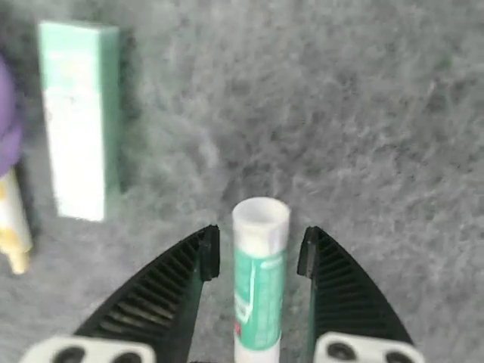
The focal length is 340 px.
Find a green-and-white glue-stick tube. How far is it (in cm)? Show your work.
Location: (259, 280)
Opposite edges: (234, 279), (283, 279)
Size in the image = 283 - 234 = 49 px
Real size ~ 1.9 cm
Distance from the camera = focal length * real size / size in the image = 340 * 1.9 / 49 = 13.2 cm
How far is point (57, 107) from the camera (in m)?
0.103
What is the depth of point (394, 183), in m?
0.128
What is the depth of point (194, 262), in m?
0.109
